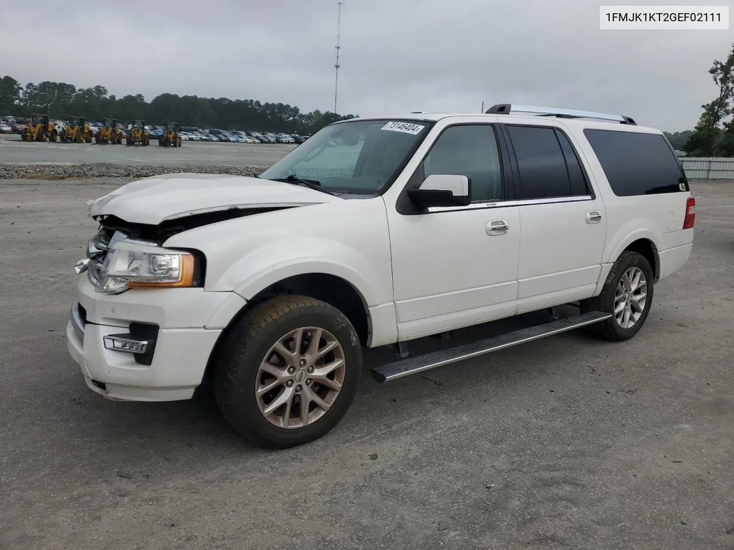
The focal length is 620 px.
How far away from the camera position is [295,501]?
296 cm

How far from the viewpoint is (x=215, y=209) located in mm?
3248

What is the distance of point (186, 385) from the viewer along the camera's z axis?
10.3 ft

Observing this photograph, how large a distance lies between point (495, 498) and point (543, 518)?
0.82 ft

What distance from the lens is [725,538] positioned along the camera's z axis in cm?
275

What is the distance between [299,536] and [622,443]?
203cm

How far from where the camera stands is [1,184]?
17453mm

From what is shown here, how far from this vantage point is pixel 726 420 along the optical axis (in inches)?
157

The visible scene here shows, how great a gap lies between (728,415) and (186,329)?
3506 millimetres

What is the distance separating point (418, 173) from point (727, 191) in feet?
86.1

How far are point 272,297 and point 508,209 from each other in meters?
1.82

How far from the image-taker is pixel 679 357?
519 centimetres

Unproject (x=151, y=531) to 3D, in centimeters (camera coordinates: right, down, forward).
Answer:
(-95, 113, 270)

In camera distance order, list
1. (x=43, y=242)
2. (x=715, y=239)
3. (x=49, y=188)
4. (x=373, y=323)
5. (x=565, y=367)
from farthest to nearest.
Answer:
(x=49, y=188), (x=715, y=239), (x=43, y=242), (x=565, y=367), (x=373, y=323)

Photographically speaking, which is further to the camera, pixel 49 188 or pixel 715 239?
pixel 49 188

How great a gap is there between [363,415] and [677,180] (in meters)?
4.03

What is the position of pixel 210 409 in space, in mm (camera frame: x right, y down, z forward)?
(-1005, 865, 3957)

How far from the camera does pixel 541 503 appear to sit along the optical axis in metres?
2.99

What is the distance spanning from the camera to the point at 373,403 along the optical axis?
4.14 metres

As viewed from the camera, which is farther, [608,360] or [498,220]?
[608,360]

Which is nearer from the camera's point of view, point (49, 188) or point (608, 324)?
point (608, 324)

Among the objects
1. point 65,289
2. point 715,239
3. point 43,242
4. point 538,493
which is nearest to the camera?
point 538,493

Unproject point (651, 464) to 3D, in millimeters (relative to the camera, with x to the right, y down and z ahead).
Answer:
(1566, 1045, 3391)
